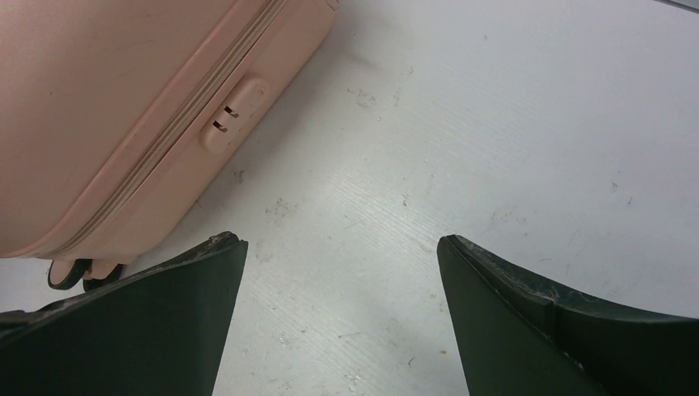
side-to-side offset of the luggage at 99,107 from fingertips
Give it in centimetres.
Left: 16.6 cm
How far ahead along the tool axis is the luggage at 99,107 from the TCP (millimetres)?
About 121 mm
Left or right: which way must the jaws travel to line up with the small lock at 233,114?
Left
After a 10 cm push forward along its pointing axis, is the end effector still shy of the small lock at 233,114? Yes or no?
Yes
